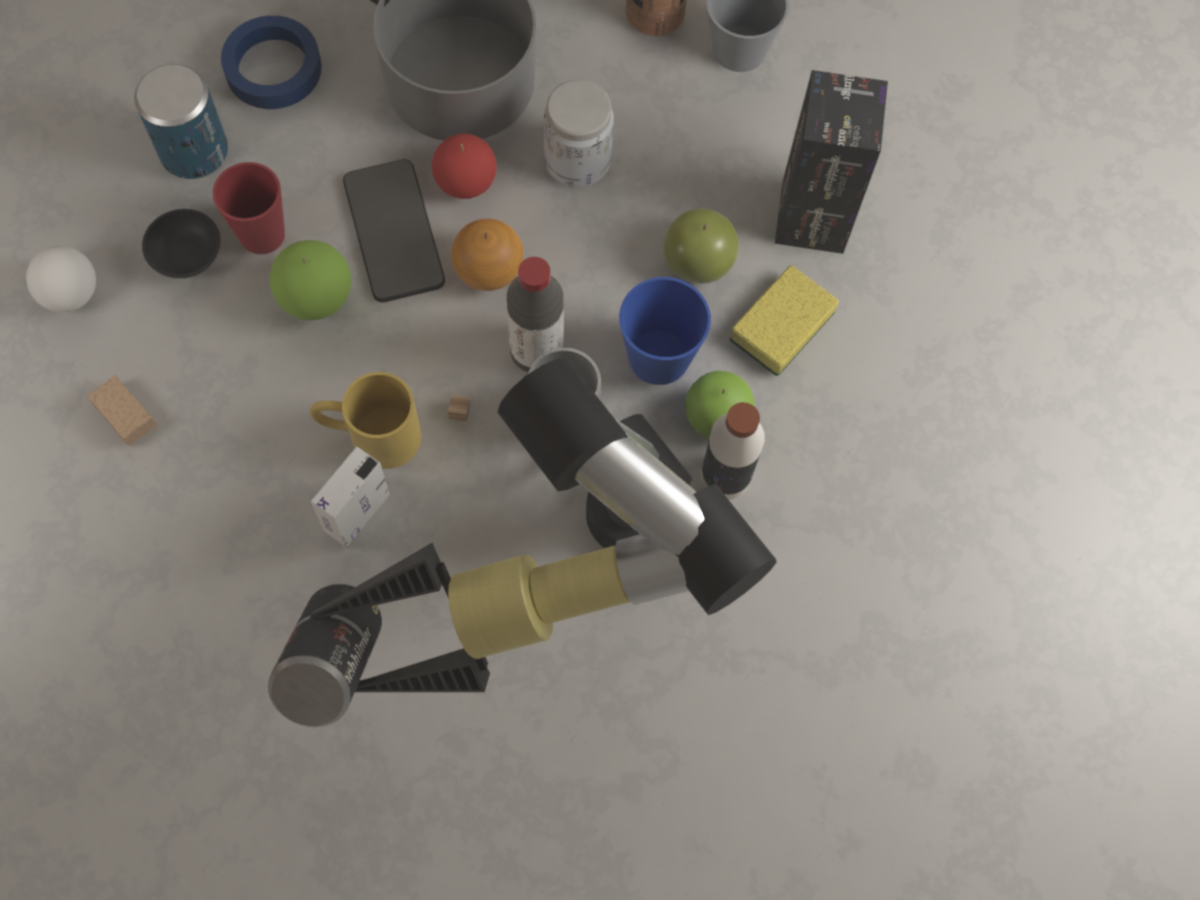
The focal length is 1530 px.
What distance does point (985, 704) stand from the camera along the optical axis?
4.756ft

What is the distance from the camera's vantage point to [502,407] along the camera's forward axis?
114.4cm

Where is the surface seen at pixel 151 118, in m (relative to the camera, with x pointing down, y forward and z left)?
(-0.332, 1.531, 0.449)

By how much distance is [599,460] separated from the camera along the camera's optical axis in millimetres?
1135

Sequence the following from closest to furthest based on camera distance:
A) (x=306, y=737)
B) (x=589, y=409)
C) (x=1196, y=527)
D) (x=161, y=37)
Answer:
(x=589, y=409) → (x=306, y=737) → (x=1196, y=527) → (x=161, y=37)

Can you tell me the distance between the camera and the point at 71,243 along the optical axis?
1600mm

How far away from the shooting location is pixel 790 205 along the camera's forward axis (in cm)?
154.5

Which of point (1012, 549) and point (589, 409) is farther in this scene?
point (1012, 549)

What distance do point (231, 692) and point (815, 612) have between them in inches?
22.05

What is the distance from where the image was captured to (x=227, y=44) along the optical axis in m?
1.665

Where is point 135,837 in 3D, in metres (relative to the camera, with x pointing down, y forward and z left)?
(0.351, 1.385, 0.421)

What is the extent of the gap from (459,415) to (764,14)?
573 millimetres

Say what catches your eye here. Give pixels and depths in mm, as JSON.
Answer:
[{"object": "ball", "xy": [61, 279], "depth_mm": 1516}, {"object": "cup", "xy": [663, 328], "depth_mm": 1573}]

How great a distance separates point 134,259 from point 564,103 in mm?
477

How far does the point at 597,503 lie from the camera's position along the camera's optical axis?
4.838 feet

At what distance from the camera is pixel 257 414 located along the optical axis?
5.040ft

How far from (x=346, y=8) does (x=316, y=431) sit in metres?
0.511

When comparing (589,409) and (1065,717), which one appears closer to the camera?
(589,409)
